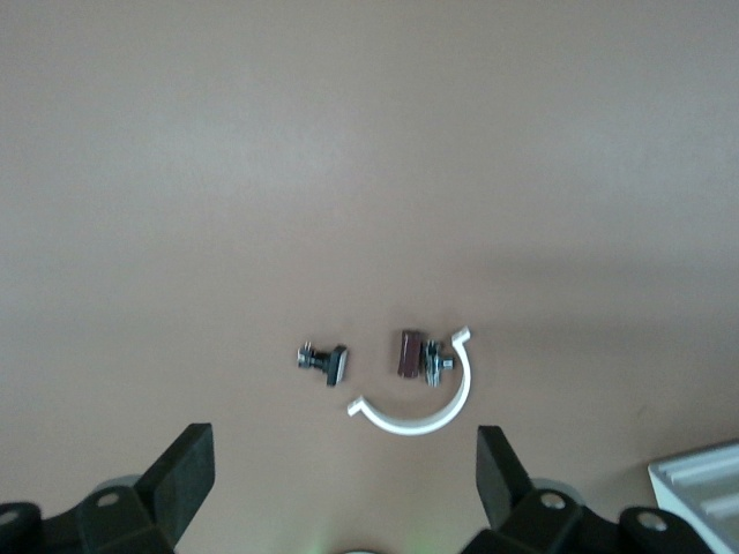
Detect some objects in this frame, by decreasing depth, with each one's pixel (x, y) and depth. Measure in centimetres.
- white curved plastic handle: [411, 427]; 61.4 cm
- black metal knob: [333, 364]; 59.5 cm
- dark brown cylinder: [409, 366]; 59.0 cm

